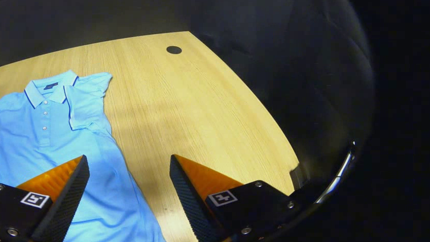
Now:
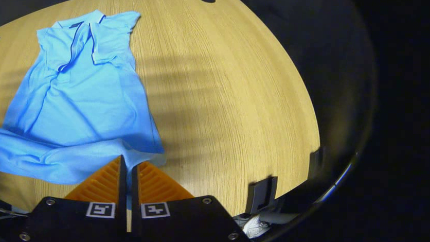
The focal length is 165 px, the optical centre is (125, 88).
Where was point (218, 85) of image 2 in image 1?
[189, 140]
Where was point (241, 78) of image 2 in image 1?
[210, 129]
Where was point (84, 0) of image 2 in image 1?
[56, 56]
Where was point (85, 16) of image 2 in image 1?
[59, 77]
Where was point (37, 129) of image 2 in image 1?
hidden
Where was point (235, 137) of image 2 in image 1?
hidden
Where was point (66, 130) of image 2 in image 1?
hidden
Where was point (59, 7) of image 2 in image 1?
[33, 61]
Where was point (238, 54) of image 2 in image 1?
[206, 106]
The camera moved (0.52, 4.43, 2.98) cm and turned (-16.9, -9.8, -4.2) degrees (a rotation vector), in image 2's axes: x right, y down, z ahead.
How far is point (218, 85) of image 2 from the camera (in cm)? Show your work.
In image 1: (189, 140)
Lens distortion: too large to triangulate
Estimated depth ~ 25.2 cm
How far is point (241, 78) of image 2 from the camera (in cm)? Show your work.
In image 1: (210, 129)
Lens distortion: too large to triangulate
Estimated depth ~ 24.9 cm
